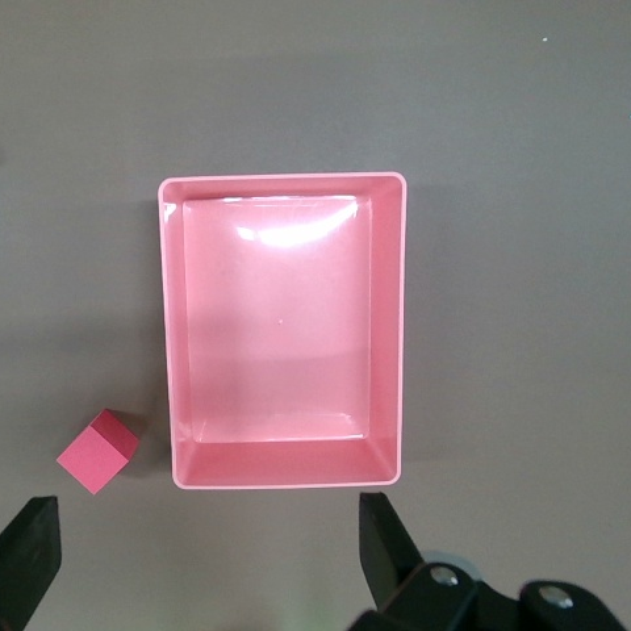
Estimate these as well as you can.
Q1. Estimate the left/right move needed to align the gripper with the pink bin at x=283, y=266. Use millimetres. Answer in a sentence.
A1. The side-to-side move that centers the gripper on the pink bin is 61 mm to the right.

Q2. In camera terms, does the TCP go up or down to point at the pink bin? Answer in a sentence.
A2. From the wrist cam's viewpoint, getting the tool on the pink bin means going up.

Q3. Give the along-axis distance from the fingertip plane to the pink bin. Use millimetres. Answer in a sentence.
A3. Projected onto the approach axis, the distance from the fingertips to the pink bin comes to 440 mm.

